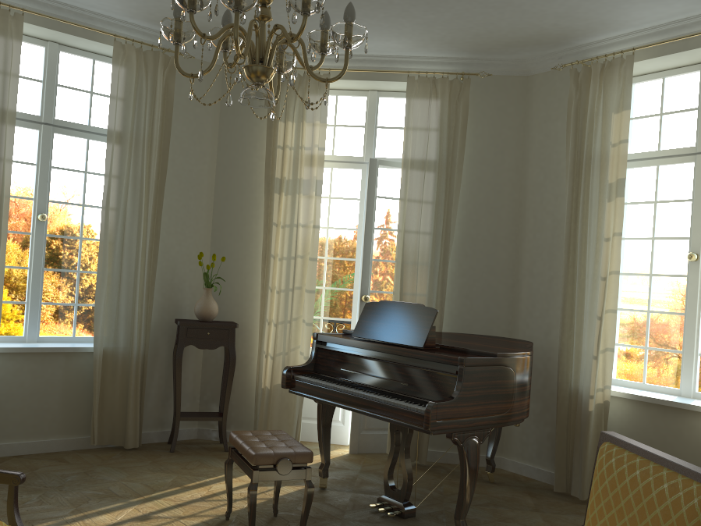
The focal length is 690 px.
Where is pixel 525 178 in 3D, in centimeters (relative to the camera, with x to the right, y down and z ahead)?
(155, -75, 614)

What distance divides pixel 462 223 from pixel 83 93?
3.52 metres

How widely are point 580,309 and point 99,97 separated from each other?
4473 mm

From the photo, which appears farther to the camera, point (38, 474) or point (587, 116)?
point (587, 116)

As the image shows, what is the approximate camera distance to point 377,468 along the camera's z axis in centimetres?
579

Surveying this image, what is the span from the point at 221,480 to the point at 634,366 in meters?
3.37

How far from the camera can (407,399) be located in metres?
4.21

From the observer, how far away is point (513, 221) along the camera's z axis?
6169 mm

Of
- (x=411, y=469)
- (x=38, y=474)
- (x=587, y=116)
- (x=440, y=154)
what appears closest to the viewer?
(x=411, y=469)

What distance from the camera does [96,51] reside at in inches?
238

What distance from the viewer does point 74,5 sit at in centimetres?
554

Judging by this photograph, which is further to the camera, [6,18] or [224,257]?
[224,257]

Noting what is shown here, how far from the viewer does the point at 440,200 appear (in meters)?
6.07

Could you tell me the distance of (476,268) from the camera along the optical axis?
244 inches

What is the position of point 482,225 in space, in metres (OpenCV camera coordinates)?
(1.18, -0.33, 6.20)

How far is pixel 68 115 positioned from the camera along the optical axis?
596 cm

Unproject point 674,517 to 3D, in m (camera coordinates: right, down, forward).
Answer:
(0.88, 0.69, 1.86)

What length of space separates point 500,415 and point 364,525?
3.73 ft

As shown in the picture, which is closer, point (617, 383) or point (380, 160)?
point (617, 383)

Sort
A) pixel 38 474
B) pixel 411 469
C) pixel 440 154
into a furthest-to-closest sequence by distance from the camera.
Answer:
1. pixel 440 154
2. pixel 38 474
3. pixel 411 469

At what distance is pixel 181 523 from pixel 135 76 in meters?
3.64

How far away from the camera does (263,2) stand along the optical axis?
244 centimetres

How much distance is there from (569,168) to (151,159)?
11.4ft
